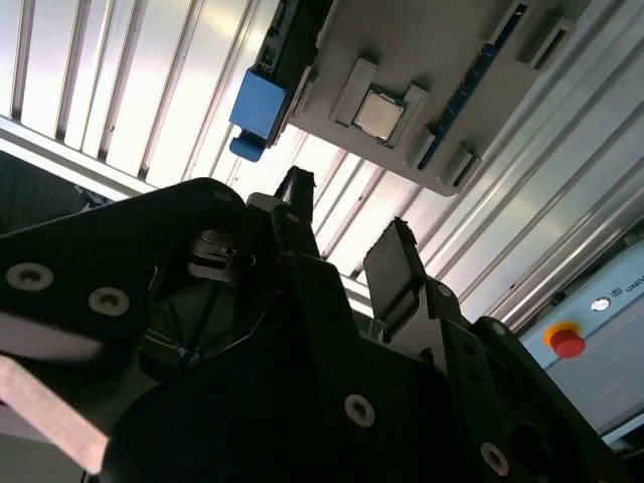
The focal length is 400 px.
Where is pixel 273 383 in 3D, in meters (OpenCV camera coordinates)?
(-0.008, 0.025, 0.070)

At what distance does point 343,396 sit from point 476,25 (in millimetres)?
322

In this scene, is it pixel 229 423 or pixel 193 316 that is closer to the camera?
pixel 229 423

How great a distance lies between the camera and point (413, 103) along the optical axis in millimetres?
323

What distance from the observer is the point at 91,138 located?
1.221ft

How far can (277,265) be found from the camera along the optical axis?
97 mm

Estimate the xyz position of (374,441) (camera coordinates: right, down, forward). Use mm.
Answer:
(8, 31, 61)

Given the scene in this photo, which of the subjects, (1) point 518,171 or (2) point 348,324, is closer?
(2) point 348,324

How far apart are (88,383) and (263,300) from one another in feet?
0.134

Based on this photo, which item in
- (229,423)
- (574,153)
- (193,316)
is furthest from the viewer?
(193,316)

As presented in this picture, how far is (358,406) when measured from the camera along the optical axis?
67 mm

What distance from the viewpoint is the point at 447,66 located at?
0.316 m

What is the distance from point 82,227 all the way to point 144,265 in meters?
0.015

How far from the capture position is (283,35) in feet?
0.585

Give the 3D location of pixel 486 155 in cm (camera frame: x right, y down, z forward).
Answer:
(15.1, -7.6, 36.1)

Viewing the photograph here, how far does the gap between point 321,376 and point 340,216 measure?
0.339 metres

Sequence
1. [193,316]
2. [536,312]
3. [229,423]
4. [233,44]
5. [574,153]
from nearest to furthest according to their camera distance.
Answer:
[229,423], [233,44], [574,153], [536,312], [193,316]

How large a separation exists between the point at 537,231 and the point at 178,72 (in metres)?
0.370

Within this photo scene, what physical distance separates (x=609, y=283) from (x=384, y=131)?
0.264 m

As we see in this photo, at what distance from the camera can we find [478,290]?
441mm

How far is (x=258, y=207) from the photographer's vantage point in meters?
0.118

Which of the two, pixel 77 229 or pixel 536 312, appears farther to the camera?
pixel 536 312

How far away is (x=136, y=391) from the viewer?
0.066m
